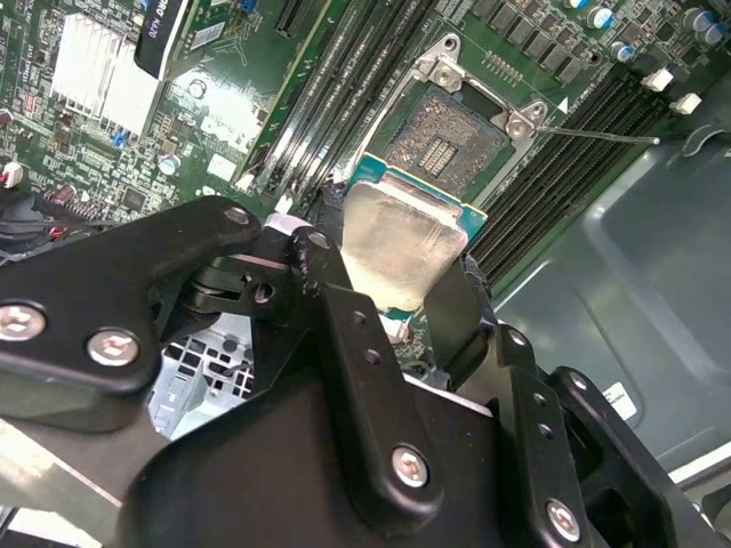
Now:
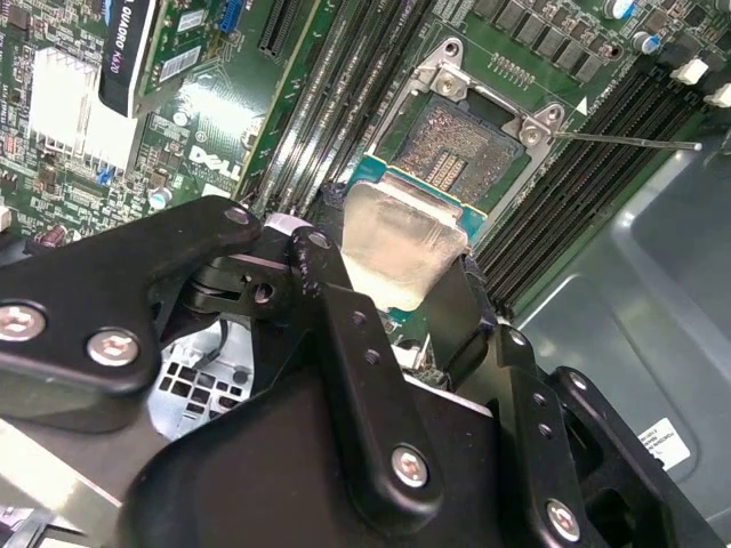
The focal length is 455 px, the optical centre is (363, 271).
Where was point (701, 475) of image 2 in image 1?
[645, 426]
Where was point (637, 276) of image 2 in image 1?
[604, 262]
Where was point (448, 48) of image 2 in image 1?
[447, 43]
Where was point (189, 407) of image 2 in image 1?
[180, 369]
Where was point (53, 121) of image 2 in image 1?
[74, 84]
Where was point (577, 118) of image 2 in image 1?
[558, 115]
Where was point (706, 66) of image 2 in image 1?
[671, 76]
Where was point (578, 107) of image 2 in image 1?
[560, 106]
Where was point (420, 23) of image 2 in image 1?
[424, 18]
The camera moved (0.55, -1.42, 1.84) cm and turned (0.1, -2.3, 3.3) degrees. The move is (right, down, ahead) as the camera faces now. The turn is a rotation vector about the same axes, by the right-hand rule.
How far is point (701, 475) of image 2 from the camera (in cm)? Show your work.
Same point in image 1: (645, 426)
Lens distortion: small
Without the rotation = (645, 426) rotated by (-0.1, 2.3, -3.3) degrees = (680, 414)
Disparity in y = 414 - 475 = -61 px
Pixels from centre = 414 - 271 = 143 px
Depth = (focal length · move down - pixels from centre · move ahead) / disparity = (455 · (-1.42) - 143 · 1.84) / (-61) = (-646.1 - 263.12) / (-61) = -909.22 / (-61) = 14.9 cm
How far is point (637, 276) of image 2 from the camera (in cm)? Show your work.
Same point in image 1: (604, 262)
Lens distortion: small
Without the rotation = (604, 262) rotated by (-0.1, 2.3, -3.3) degrees = (627, 248)
Disparity in y = 248 - 276 = -28 px
Pixels from centre = 248 - 271 = -23 px
Depth = (focal length · move down - pixels from centre · move ahead) / disparity = (455 · (-1.42) - (-23) · 1.84) / (-28) = (-646.1 - (-42.32)) / (-28) = -603.78 / (-28) = 21.6 cm
